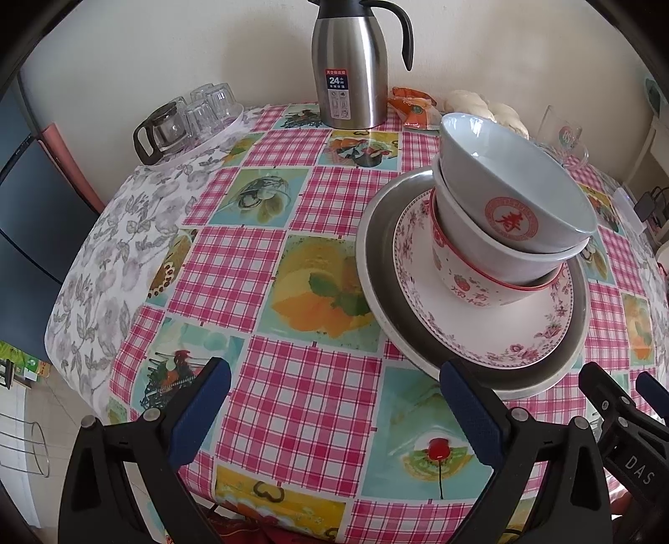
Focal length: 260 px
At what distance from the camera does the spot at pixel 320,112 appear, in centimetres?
39.4

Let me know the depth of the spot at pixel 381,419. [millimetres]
189

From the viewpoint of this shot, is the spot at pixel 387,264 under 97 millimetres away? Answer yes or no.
No.

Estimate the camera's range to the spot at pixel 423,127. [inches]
14.1

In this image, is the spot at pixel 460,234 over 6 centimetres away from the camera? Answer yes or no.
Yes.

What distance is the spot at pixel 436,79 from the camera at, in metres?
0.381

